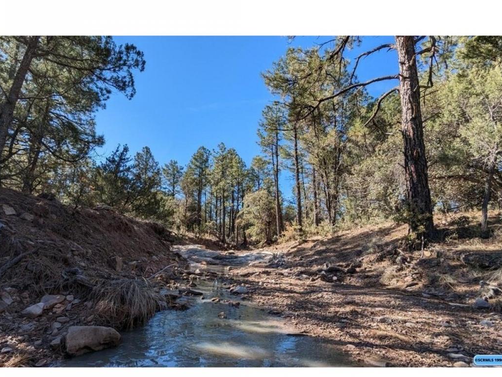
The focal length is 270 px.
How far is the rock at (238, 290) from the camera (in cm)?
418.0
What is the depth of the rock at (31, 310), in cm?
215.8
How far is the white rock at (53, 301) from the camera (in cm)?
236.1
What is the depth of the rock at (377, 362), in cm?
172.4
